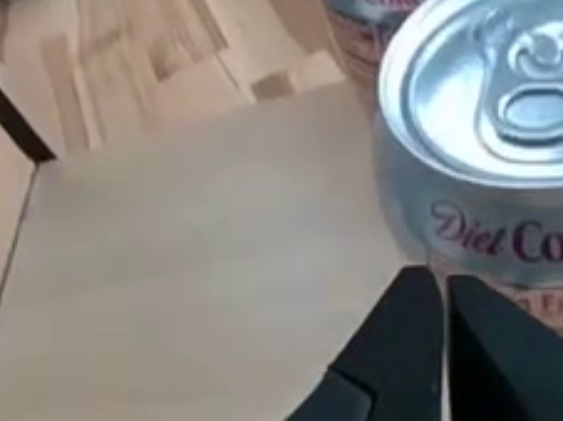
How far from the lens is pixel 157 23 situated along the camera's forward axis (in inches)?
19.23

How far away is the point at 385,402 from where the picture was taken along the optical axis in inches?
2.68

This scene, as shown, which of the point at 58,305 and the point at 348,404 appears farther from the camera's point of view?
the point at 58,305

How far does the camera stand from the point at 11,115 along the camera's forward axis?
0.344 m

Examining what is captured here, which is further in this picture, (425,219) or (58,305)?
(58,305)

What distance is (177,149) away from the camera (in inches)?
13.16

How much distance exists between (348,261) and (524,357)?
19.2 cm

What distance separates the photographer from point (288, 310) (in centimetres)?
26.4

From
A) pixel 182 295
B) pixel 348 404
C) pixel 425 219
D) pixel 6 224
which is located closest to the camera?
pixel 348 404

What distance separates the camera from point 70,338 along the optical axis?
28.9cm

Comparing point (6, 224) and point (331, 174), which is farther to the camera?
point (6, 224)

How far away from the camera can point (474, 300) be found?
0.091 m

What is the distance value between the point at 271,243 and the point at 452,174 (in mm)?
175

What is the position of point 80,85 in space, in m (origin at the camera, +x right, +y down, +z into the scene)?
(-0.113, -0.072, 0.473)

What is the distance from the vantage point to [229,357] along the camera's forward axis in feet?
0.857

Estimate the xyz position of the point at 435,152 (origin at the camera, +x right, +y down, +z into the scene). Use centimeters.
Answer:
(2.3, -0.9, 11.6)

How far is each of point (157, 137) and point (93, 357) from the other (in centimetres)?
10.2

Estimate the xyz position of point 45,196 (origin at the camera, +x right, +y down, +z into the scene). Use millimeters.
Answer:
(-95, -6, 344)

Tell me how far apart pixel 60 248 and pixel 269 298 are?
0.095 metres

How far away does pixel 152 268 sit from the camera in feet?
0.974

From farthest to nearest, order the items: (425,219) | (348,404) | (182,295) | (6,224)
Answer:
(6,224) > (182,295) > (425,219) > (348,404)

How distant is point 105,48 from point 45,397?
26.6 cm

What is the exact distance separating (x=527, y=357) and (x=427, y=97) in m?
0.057
